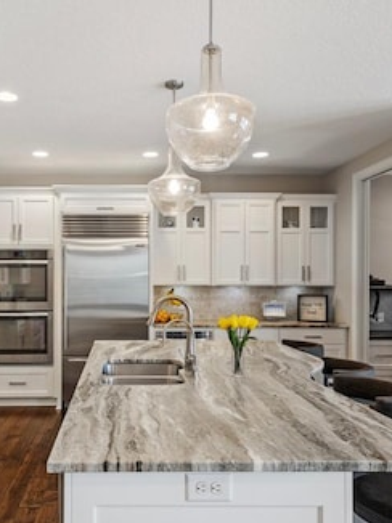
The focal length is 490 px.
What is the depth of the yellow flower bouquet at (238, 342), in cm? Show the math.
Edge pixels: (238, 314), (238, 373)
True size ≈ 30.1 cm
Size in the image = 373 - 314 = 59 px
Depth = focal length · true size / size in the image = 490 · 30.1 / 59 = 250.0 cm
